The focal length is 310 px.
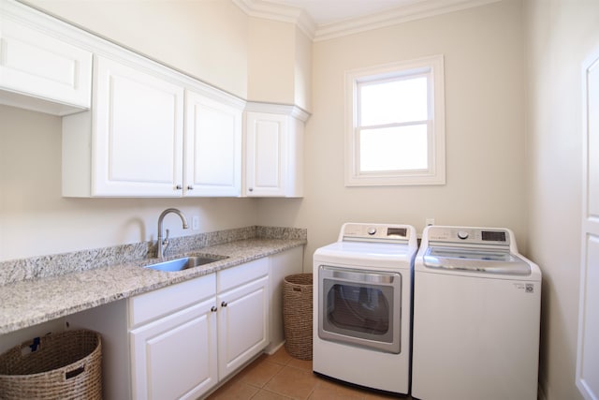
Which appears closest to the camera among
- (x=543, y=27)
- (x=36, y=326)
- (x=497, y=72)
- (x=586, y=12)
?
(x=586, y=12)

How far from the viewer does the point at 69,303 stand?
123cm

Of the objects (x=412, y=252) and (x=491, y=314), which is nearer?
(x=491, y=314)

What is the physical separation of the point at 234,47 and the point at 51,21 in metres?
1.30

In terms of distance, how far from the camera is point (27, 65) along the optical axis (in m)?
1.28

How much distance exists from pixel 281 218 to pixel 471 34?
230 cm

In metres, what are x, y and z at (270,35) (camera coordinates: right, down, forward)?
(-0.25, -1.42, 2.65)

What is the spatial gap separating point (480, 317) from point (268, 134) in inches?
80.1

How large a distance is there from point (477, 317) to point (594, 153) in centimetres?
108

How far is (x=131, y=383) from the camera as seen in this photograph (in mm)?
1449

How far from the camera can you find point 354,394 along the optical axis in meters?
2.06

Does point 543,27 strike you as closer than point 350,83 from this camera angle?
Yes

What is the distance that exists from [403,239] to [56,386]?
2.24 meters

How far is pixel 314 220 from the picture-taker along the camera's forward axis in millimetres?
3041

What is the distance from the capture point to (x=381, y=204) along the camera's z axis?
277 cm

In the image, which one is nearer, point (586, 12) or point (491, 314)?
point (586, 12)

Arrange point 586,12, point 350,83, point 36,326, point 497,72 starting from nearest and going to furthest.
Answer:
point 586,12
point 36,326
point 497,72
point 350,83

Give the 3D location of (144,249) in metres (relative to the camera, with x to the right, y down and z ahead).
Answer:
(-1.05, 0.34, 2.09)

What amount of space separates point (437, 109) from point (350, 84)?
32.1 inches

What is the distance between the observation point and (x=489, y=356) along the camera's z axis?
70.8 inches

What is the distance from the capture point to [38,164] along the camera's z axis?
1599 millimetres

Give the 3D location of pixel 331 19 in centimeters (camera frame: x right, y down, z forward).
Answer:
(30, -166, 282)

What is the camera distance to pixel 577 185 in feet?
4.65
